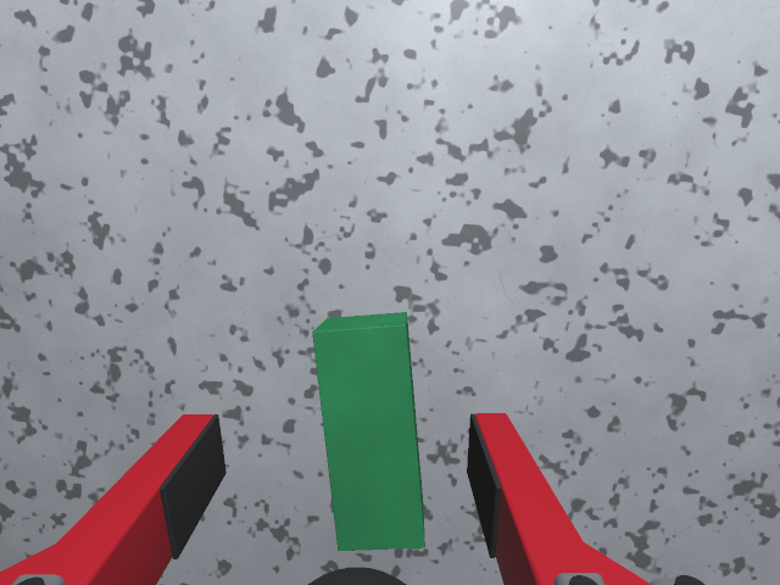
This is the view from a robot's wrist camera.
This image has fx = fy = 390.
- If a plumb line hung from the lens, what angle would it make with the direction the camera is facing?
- About 8 deg
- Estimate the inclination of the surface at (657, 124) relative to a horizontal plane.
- About 0 deg
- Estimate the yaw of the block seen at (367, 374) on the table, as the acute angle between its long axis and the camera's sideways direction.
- About 85 deg
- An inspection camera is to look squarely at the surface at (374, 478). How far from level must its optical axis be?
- About 90 deg
